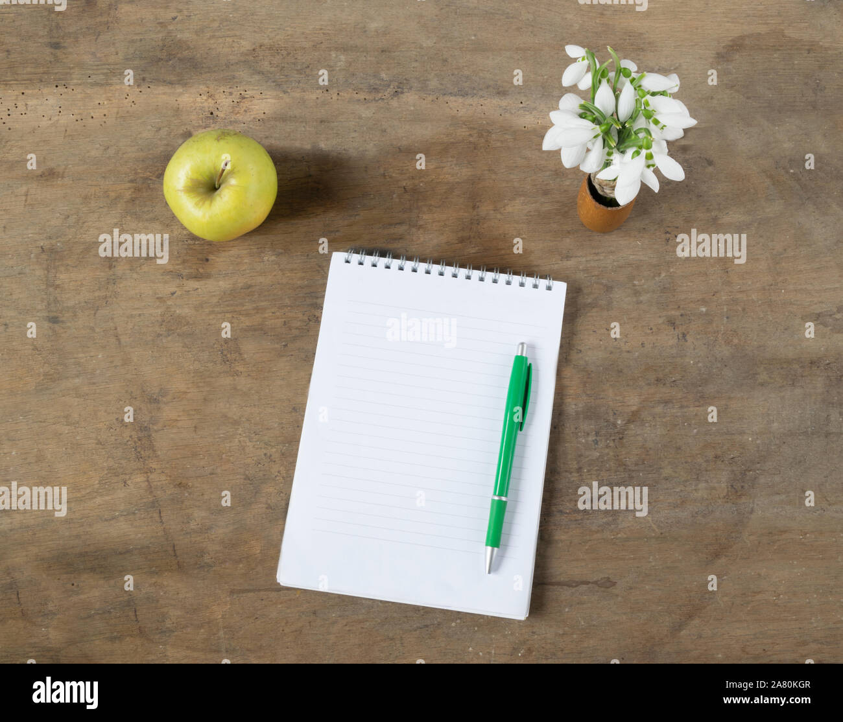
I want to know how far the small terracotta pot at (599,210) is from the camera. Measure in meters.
0.480 meters
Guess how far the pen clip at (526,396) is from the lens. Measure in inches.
19.4 inches
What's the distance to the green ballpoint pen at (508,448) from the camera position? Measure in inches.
19.2 inches
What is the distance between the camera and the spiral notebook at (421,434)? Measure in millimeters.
500 millimeters
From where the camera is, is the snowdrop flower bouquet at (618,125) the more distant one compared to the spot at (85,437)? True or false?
false
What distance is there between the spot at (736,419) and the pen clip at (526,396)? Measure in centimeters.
13.6 centimeters
